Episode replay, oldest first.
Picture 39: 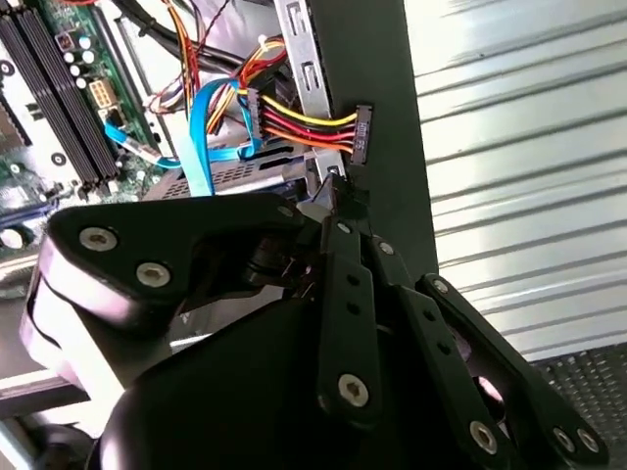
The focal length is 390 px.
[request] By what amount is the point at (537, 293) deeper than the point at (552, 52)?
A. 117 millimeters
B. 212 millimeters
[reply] A
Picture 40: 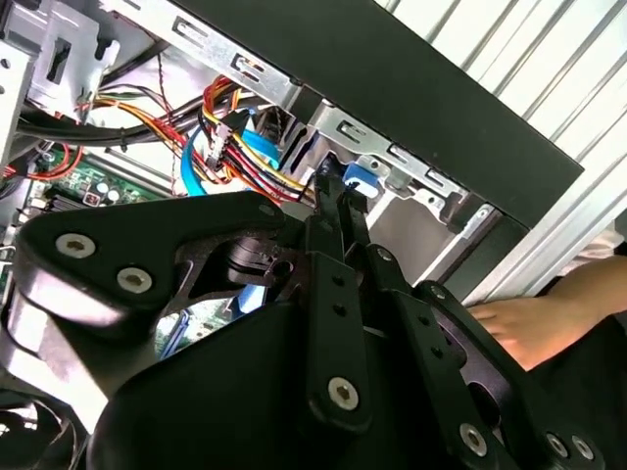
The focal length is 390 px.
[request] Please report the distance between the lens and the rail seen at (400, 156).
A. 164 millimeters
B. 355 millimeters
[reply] A
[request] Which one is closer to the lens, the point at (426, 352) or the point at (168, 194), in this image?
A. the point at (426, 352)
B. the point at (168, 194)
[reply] A
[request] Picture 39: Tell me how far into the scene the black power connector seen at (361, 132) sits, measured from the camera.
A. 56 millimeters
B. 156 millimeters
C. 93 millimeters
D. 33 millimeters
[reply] B
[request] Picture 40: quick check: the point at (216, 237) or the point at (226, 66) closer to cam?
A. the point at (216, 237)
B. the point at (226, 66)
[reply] A
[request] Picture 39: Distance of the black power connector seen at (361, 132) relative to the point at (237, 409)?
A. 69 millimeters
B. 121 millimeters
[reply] B
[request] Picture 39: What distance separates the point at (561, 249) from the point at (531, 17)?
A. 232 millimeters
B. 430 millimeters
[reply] A
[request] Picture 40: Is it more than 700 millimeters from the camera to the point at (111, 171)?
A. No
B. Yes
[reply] A
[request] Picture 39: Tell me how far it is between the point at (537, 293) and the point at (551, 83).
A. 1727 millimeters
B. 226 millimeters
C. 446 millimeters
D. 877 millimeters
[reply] B
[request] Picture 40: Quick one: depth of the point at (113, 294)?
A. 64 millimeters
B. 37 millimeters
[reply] A
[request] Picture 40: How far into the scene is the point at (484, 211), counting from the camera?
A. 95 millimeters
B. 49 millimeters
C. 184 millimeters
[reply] C
